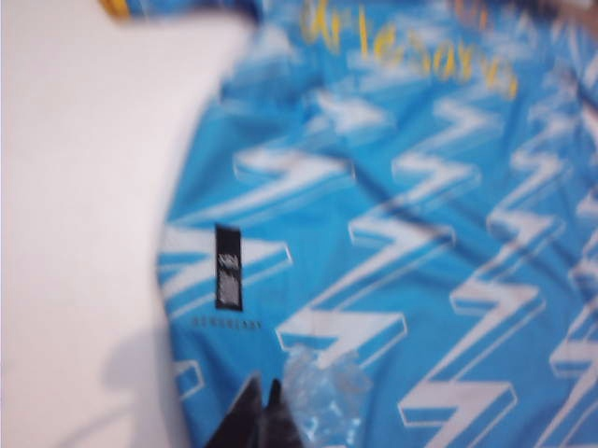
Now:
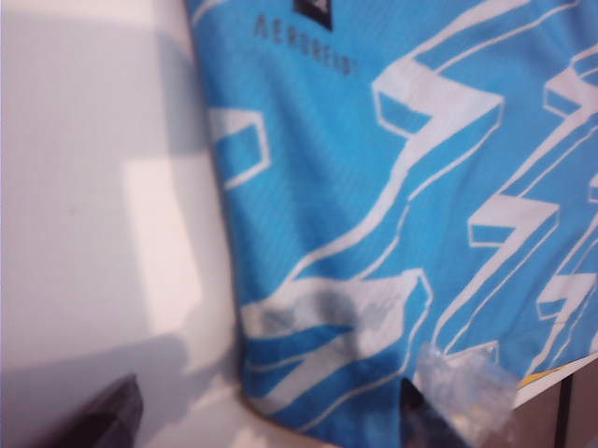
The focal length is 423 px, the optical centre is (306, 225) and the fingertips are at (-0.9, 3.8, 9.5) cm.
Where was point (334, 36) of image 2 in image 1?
[245, 313]
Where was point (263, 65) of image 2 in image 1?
[196, 338]
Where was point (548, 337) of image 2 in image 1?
out of view
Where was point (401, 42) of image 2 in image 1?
[297, 302]
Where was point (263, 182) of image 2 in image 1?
[199, 395]
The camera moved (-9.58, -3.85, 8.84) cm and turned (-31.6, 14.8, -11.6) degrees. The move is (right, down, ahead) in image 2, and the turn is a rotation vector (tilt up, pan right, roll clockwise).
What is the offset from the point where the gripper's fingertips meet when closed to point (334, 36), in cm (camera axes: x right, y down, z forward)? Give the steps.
Same point in image 1: (245, 313)
Lens distortion: small
With the camera's turn undone = (245, 313) rotated by (31.6, -14.8, 11.6) degrees = (125, 41)
Disparity in x = 125 − 334 = -209 px
Pixels from centre = 125 − 306 = -181 px
Depth = (focal length × move right − pixels from centre × move ahead) / disparity = (423 × (-9.58) − (-181) × 8.84) / (-209) = (-4052.34 − (-1600.04)) / (-209) = -2452.3 / (-209) = 11.7 cm
Right of the camera = (x − centre x) × depth / focal length = (334 − 306) × 11.7 / 423 = 0.8 cm
Down from the camera = (y − centre y) × depth / focal length = (36 − 225) × 11.7 / 423 = -5.2 cm
From the fingertips = (right, down, depth) − fingertips = (0.8, -5.2, 11.7) − (-0.9, 3.8, 9.5) = (1.7, -9.0, 2.2) cm
If I closed now, would that point be between the fingertips? no
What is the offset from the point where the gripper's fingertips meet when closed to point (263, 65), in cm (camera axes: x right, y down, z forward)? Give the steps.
Same point in image 1: (196, 338)
Lens distortion: small
With the camera's turn undone = (196, 338) rotated by (31.6, -14.8, 11.6) degrees = (63, 57)
Disparity in x = 63 − 263 = -200 px
Pixels from centre = 63 − 306 = -243 px
Depth = (focal length × move right − pixels from centre × move ahead) / disparity = (423 × (-9.58) − (-243) × 8.84) / (-200) = (-4052.34 − (-2148.12)) / (-200) = -1904.22 / (-200) = 9.5 cm
Right of the camera = (x − centre x) × depth / focal length = (263 − 306) × 9.5 / 423 = -1.0 cm
Down from the camera = (y − centre y) × depth / focal length = (65 − 225) × 9.5 / 423 = -3.6 cm
From the fingertips = (right, down, depth) − fingertips = (-1.0, -3.6, 9.5) − (-0.9, 3.8, 9.5) = (-0.1, -7.4, 0.0) cm
If I closed now, would that point be between the fingertips? no
